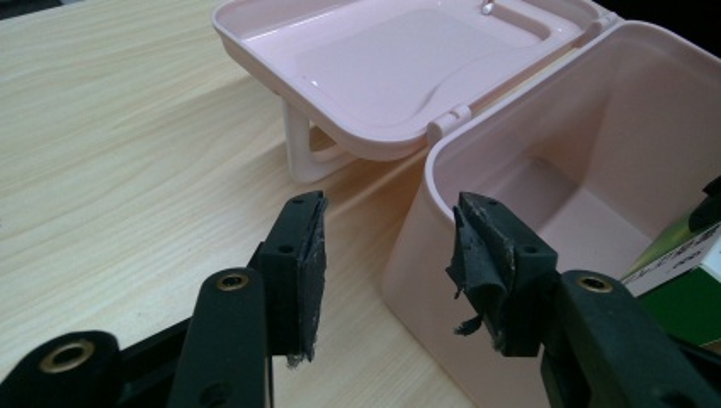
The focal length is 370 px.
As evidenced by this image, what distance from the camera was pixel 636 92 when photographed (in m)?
0.249

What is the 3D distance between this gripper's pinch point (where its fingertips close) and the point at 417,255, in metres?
0.066

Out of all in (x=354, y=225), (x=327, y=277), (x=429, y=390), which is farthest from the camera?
(x=354, y=225)

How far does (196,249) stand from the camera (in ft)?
0.802

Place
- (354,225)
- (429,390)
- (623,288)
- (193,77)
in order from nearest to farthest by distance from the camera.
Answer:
(623,288)
(429,390)
(354,225)
(193,77)

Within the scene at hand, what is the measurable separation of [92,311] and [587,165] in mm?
367

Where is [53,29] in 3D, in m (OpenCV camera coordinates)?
(-0.283, -0.161, 0.338)

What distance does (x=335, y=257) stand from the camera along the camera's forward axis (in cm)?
25.4

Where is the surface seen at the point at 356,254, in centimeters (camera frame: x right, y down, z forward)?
(-0.3, 3.5, 25.8)

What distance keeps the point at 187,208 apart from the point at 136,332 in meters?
0.086

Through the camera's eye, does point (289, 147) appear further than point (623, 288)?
Yes

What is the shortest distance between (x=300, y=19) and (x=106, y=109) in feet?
0.589

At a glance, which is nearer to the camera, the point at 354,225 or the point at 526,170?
the point at 354,225

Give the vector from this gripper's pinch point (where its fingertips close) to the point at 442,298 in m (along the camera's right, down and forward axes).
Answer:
(0.030, 0.038, 0.064)

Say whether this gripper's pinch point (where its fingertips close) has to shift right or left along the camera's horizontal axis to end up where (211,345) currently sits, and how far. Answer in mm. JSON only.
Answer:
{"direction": "left", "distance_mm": 32}

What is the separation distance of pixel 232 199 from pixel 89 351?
0.218 metres

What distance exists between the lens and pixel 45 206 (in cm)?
24.7

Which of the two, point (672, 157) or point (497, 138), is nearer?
point (497, 138)

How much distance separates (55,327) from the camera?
209 mm

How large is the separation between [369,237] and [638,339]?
0.700ft

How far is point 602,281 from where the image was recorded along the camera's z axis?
0.070 m

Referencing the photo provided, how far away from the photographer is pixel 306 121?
0.216 meters

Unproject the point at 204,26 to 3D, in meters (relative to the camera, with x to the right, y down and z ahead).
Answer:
(-0.157, -0.179, 0.369)

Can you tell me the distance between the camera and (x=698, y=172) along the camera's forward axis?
246 mm

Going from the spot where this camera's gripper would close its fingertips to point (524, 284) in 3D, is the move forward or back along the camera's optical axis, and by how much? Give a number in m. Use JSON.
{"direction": "back", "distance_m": 0.038}

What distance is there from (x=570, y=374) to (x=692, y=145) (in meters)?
0.259

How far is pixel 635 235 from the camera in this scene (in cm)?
29.3
